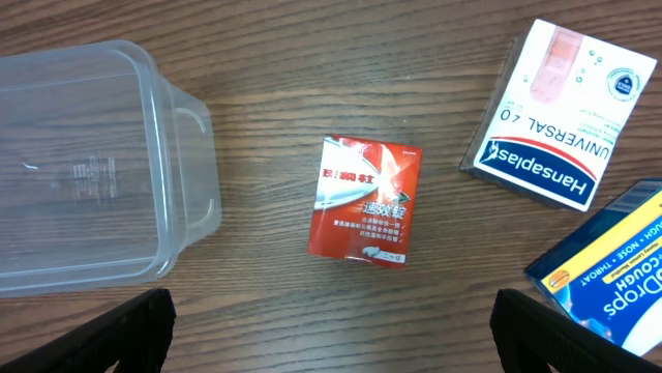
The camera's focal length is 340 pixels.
Question: Suppose a robot must pull the white Hansaplast box at (x=573, y=79), not push it, so it ends up further off-centre in the image. Which side of the white Hansaplast box at (x=573, y=79) should the gripper hold, right or left?
Answer: right

Question: A card covers exactly one half of the image, right or left. Which half must it be if the container at (x=111, y=193) is hidden?
Answer: left

